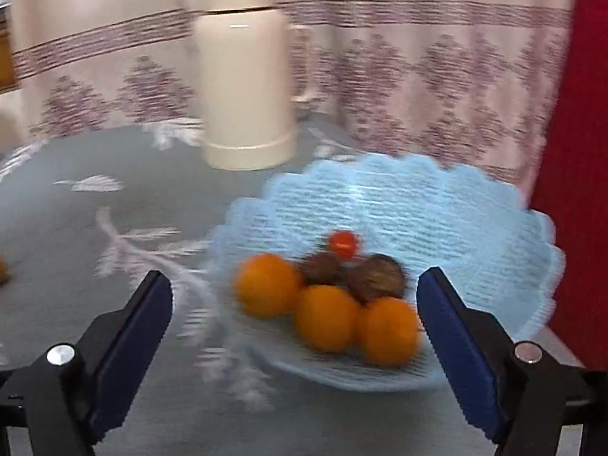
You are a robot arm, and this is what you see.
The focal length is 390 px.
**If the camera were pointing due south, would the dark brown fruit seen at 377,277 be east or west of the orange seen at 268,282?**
west

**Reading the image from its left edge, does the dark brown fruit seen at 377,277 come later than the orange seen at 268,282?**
yes

